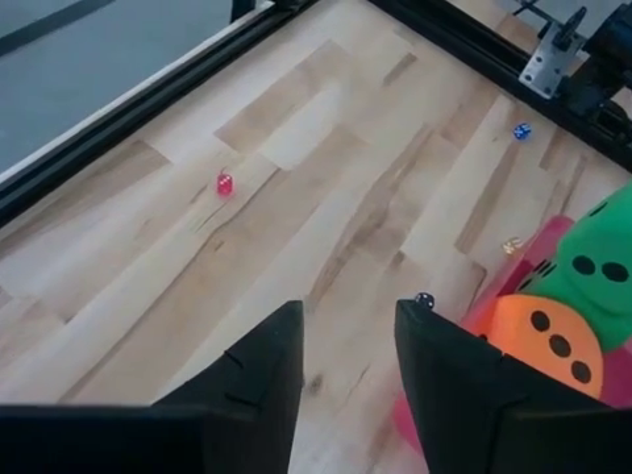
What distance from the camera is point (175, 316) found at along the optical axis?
339 mm

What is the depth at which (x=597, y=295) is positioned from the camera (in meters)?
0.325

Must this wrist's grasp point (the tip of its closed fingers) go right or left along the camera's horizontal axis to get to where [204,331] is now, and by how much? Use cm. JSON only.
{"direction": "left", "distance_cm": 9.9}

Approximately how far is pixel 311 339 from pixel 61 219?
232mm

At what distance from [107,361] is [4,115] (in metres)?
1.400

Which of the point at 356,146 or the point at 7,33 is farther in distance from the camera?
the point at 7,33

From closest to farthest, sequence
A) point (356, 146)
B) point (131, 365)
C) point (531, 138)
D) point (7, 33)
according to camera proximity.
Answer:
point (131, 365), point (356, 146), point (531, 138), point (7, 33)

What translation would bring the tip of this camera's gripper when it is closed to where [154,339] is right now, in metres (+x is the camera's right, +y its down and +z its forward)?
(-0.134, 0.059, 0.217)

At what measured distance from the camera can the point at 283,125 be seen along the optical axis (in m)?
0.458

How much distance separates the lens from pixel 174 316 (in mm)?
338

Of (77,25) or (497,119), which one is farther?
(77,25)

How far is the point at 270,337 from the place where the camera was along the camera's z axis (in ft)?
0.264

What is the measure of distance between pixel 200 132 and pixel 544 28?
1.839 ft

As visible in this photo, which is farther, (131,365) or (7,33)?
(7,33)

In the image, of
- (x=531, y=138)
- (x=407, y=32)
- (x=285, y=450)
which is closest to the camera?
(x=285, y=450)

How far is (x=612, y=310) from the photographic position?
1.066 feet

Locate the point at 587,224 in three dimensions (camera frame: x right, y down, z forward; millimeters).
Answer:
(202, -9, 316)

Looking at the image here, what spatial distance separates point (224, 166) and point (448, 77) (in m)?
0.335

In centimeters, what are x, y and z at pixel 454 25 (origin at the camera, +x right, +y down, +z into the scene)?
(19.6, -29.8, 60.2)

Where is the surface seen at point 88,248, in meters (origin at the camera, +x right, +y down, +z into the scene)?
(-0.186, 0.009, 0.347)

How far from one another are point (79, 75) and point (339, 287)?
4.928ft

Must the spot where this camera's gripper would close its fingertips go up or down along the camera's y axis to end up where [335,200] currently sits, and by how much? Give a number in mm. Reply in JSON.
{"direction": "up", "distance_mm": 56}

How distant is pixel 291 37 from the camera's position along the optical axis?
527 millimetres

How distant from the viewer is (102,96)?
1.450 metres

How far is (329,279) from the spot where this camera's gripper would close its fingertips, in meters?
0.277

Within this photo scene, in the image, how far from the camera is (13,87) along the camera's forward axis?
1389 mm

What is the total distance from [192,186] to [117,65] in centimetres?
140.7
